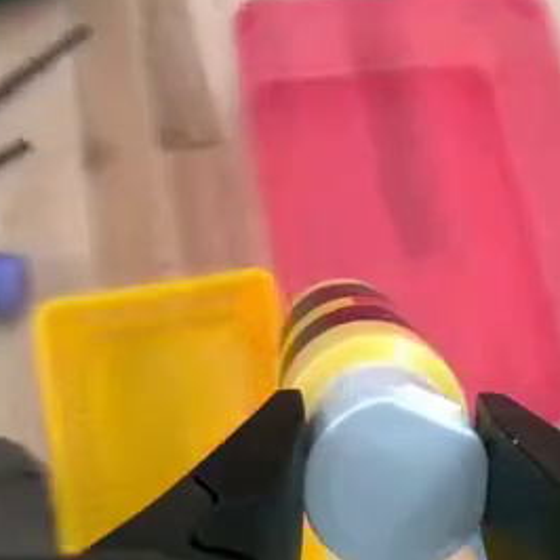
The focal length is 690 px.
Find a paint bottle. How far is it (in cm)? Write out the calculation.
Pixel: (394, 481)
Edges: (309, 438), (464, 408)
Apparent size = sqrt((464 - 309)**2 + (438 - 408)**2) = 158 px
Real size ~ 2.2 cm
Distance = focal length * real size / apparent size = 690 * 2.2 / 158 = 9.6 cm
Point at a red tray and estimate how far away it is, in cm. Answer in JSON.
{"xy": [432, 198], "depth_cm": 43.1}
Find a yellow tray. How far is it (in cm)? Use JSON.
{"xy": [154, 352], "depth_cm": 37.4}
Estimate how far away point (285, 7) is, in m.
0.37
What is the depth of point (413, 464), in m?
0.09
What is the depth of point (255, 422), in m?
0.09
